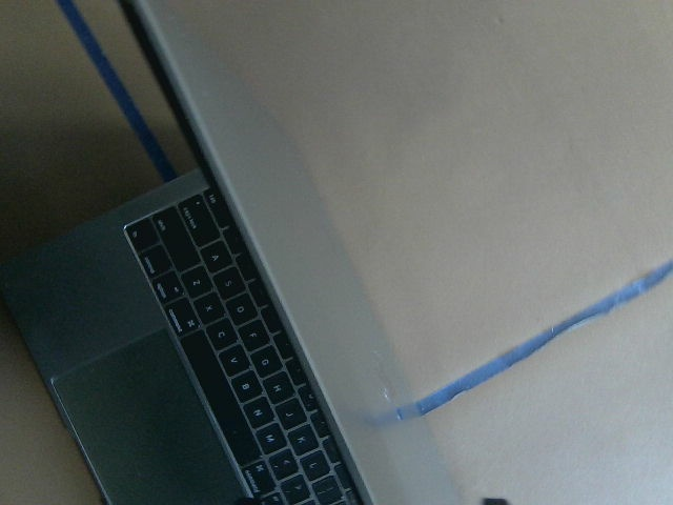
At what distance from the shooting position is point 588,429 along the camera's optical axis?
32.9 centimetres

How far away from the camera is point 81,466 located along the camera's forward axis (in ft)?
1.076

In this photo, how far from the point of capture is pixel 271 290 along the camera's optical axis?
0.110m

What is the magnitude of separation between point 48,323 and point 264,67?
8.73 inches

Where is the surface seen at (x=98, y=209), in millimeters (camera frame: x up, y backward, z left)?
(31, -328, 160)

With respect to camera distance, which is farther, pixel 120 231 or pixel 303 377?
pixel 120 231

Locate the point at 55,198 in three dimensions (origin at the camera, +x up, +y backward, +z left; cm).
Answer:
(3.8, -32.9, 19.0)

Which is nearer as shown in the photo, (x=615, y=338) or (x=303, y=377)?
(x=303, y=377)

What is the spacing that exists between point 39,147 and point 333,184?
19.9cm

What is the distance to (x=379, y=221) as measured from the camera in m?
0.326

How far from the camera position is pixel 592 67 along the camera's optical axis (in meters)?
0.319

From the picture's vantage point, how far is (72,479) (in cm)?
32.1

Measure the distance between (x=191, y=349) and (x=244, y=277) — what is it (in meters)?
0.059

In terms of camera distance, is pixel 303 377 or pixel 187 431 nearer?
pixel 303 377

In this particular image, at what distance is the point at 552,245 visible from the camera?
0.325 metres

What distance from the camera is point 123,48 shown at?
324mm

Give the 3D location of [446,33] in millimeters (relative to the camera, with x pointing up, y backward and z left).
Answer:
(146, -320, -72)

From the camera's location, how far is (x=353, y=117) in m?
0.324

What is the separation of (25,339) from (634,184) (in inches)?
16.42

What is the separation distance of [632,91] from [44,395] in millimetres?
440

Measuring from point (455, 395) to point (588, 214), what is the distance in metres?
0.149
